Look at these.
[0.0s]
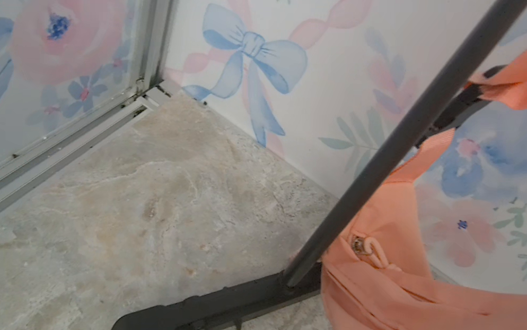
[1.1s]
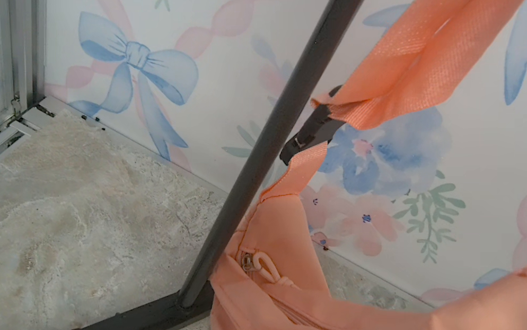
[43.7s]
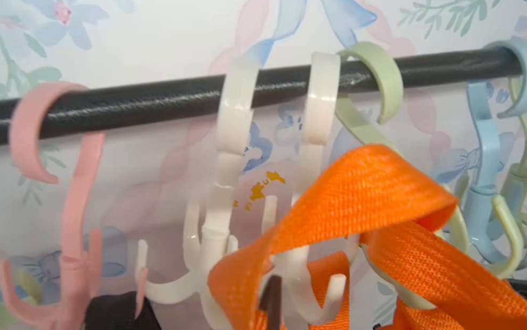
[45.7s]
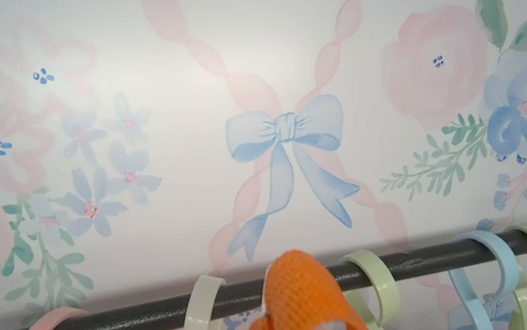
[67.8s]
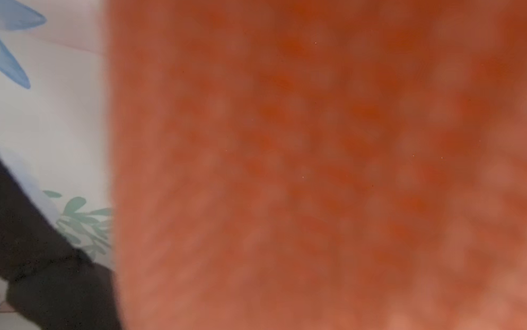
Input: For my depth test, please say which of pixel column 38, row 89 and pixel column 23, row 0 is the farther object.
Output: Pixel column 38, row 89, by depth.
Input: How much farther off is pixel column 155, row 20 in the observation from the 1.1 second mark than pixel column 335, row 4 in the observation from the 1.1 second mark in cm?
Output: Estimated 20.6 centimetres.
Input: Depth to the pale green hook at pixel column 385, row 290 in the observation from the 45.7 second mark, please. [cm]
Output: Somewhere near 20.8 centimetres.
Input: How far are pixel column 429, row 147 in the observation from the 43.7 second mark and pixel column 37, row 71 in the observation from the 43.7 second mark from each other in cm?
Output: Somewhere around 45.4 centimetres.
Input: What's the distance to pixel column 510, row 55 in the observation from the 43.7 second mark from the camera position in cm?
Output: Depth: 19.7 centimetres.
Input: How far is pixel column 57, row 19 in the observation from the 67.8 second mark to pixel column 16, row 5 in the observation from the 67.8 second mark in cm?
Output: I get 2.0 centimetres.
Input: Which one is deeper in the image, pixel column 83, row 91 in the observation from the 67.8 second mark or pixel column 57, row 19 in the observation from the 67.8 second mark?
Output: Farther: pixel column 83, row 91 in the observation from the 67.8 second mark
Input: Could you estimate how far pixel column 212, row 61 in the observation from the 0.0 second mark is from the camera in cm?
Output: That's 47.1 centimetres.
